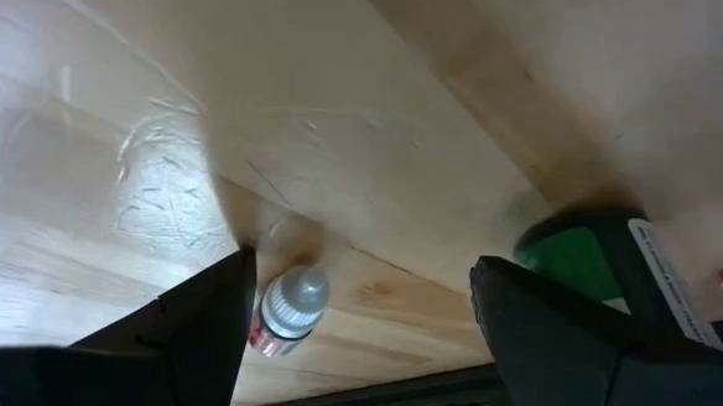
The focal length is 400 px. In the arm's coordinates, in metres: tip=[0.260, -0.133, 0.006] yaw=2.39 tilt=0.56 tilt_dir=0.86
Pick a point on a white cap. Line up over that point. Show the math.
White cap: pixel (287, 308)
Where the gripper would land: (366, 253)
Offset right in the picture ≈ -0.021 m
Offset up in the picture ≈ -0.005 m
Picture right, in the arm's axes = (cos(yaw), sin(yaw)) = (cos(2.39), sin(2.39)) = (-0.731, 0.683)
Picture up, in the arm's axes = (-sin(yaw), cos(yaw)) = (-0.683, -0.731)
Move = offset right × picture right + offset up × picture up = -0.021 × (-0.731, 0.683) + (-0.005) × (-0.683, -0.731) = (0.019, -0.011) m
Target = tip + move = (0.260, -0.133) + (0.019, -0.011) = (0.279, -0.144) m
Distance to move = √(0.019² + (-0.011)²) = 0.022 m
Lined up before moving (within 0.02 m)? 0.022 ≥ 0.02, so no
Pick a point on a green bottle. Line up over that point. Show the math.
Green bottle: pixel (601, 269)
Where the gripper would land: (366, 253)
Offset right in the picture ≈ 0.056 m
Offset up in the picture ≈ 0.010 m, after correcting for the viewing angle (in raw pixels, the point is below the landing spot)
Picture right, in the arm's axes = (cos(yaw), sin(yaw)) = (cos(2.39), sin(2.39)) = (-0.731, 0.683)
Picture up, in the arm's axes = (-sin(yaw), cos(yaw)) = (-0.683, -0.731)
Move = offset right × picture right + offset up × picture up = 0.056 × (-0.731, 0.683) + 0.010 × (-0.683, -0.731) = (-0.048, 0.031) m
Target = tip + move = (0.260, -0.133) + (-0.048, 0.031) = (0.212, -0.102) m
Distance to move = √((-0.048)² + 0.031²) = 0.057 m
Lined up before moving (within 0.02 m)? 0.057 ≥ 0.02, so no
